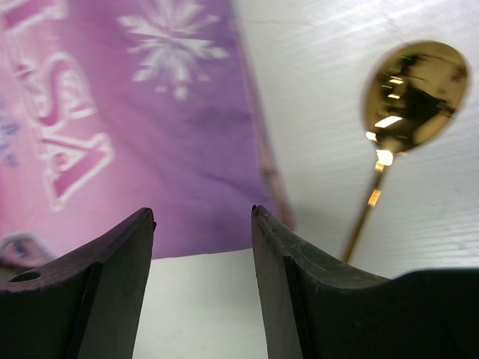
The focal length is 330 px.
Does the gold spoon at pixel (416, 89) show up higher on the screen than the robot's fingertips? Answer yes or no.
Yes
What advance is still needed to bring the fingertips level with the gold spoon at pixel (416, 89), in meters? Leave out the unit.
0.049
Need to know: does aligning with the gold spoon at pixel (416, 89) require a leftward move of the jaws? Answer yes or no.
No
